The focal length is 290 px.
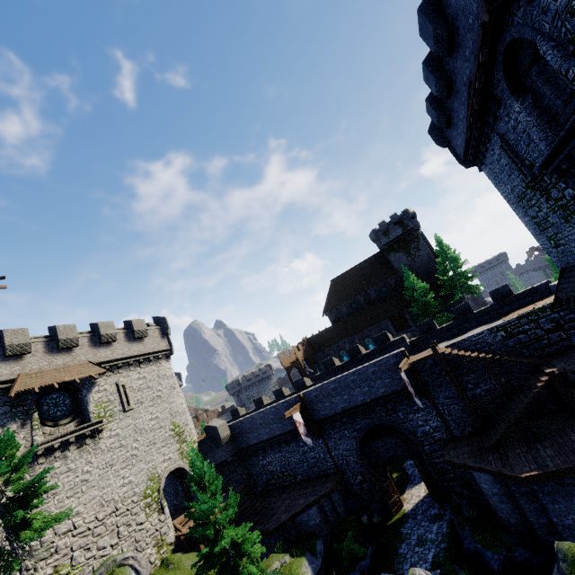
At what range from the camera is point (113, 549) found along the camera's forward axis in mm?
18375

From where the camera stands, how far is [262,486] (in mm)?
28094

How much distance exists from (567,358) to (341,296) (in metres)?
37.8

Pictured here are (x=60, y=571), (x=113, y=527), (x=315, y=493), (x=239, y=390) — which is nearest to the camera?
(x=60, y=571)

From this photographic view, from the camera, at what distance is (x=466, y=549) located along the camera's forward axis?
51.1 ft

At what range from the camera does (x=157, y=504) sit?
72.2 ft

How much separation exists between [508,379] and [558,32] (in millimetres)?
18932

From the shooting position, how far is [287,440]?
26.8 meters

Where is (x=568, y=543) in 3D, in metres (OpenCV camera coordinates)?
(10.54, 9.59, 10.79)

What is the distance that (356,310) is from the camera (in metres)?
52.1

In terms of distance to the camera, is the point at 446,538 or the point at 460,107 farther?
the point at 446,538

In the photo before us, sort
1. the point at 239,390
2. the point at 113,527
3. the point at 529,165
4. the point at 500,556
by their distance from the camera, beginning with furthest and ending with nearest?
the point at 239,390 > the point at 113,527 > the point at 500,556 > the point at 529,165

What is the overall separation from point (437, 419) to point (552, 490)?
7.41m

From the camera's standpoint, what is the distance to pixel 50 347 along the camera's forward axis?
21297mm

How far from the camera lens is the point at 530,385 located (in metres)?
16.7

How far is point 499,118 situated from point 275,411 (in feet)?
85.8

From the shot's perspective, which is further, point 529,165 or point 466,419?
point 466,419

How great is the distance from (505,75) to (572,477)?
17.9 m

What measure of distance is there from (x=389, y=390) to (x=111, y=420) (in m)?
21.8

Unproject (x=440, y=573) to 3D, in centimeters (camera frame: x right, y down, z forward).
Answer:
(778, 1453, 1459)

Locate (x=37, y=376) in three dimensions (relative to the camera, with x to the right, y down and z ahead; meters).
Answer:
(-17.01, 6.08, 19.55)

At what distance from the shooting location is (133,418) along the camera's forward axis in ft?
77.9

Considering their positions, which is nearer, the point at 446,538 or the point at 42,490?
the point at 42,490
